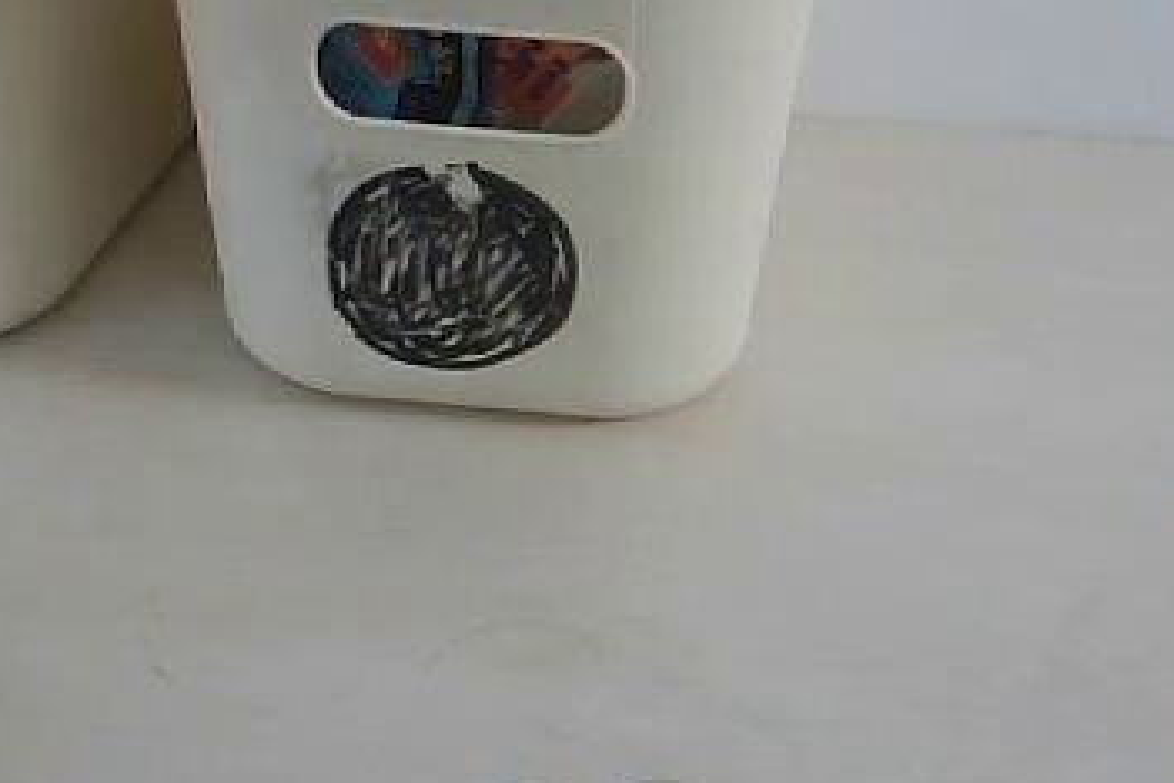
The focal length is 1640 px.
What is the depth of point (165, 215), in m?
0.565
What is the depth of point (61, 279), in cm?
50.5
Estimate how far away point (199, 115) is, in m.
0.442
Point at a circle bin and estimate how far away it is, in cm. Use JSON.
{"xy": [630, 222], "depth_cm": 43.0}
